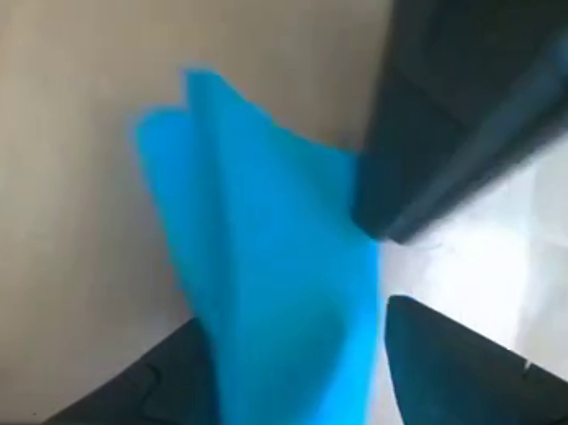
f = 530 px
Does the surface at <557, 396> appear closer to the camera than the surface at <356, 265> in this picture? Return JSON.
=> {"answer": true}
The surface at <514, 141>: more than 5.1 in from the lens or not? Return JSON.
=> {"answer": false}
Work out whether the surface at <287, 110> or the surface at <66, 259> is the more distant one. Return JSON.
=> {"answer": "surface at <287, 110>"}
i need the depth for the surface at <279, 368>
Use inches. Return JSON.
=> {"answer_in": 4.1}
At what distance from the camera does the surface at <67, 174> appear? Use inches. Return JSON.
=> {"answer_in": 3.4}
